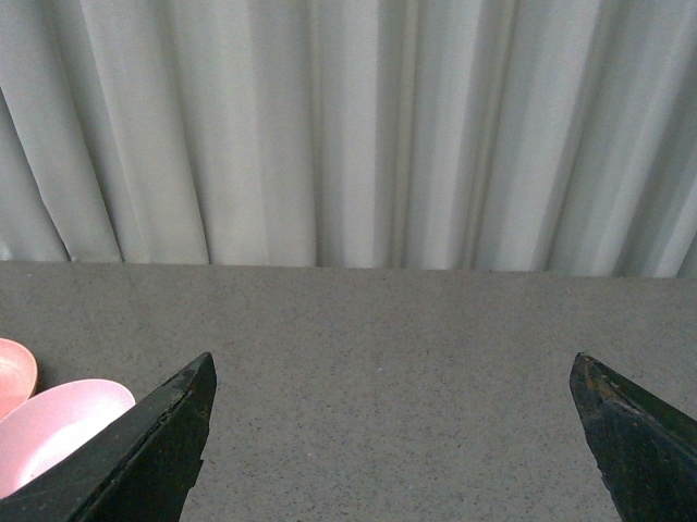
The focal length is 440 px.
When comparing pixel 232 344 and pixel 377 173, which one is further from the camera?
pixel 377 173

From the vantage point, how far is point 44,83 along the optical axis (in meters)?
0.55

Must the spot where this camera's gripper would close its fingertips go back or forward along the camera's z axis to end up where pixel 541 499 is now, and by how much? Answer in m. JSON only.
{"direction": "forward", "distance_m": 0.268}

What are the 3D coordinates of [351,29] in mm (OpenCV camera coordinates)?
(3, -292, 532)

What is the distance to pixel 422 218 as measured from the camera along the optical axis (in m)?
0.69

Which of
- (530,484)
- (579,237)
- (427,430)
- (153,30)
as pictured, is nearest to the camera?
(530,484)

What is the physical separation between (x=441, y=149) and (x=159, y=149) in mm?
394

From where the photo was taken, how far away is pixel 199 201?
0.66 meters

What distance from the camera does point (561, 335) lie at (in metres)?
0.56

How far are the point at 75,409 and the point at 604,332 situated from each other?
0.62 m

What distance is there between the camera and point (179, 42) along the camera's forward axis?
21.48 inches

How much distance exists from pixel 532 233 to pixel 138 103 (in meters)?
0.59

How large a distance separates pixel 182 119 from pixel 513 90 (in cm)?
46.3

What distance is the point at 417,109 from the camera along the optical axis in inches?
24.42

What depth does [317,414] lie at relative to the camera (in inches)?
17.54

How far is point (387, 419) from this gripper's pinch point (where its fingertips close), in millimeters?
367

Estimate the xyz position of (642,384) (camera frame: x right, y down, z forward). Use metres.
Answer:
(0.330, 0.133, 0.483)

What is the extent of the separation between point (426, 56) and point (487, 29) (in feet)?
0.27

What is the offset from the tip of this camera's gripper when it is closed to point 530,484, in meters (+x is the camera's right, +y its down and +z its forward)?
(0.153, 0.171, 0.280)

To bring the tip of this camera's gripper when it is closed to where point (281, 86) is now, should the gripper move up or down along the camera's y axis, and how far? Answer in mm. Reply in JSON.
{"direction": "up", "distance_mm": 256}

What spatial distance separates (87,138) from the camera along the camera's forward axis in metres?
0.61

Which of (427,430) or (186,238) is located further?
(186,238)

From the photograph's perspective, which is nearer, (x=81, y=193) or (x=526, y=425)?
(x=526, y=425)

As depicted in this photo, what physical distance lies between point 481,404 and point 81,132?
0.63 m

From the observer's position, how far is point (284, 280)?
664mm

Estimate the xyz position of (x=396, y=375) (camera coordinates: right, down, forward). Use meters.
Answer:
(0.054, 0.124, 0.492)

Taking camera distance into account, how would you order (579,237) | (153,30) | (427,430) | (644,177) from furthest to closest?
(579,237) → (644,177) → (153,30) → (427,430)
